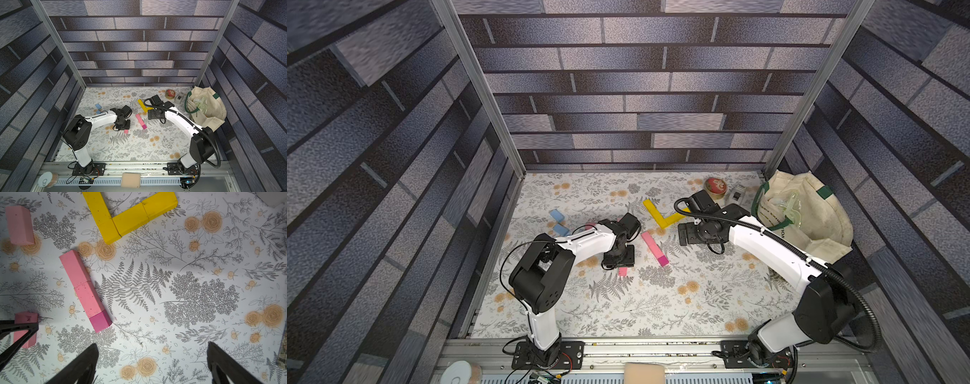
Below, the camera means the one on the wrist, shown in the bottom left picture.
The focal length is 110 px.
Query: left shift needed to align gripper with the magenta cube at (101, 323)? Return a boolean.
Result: True
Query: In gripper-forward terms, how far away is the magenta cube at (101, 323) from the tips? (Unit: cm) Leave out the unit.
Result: 9.6
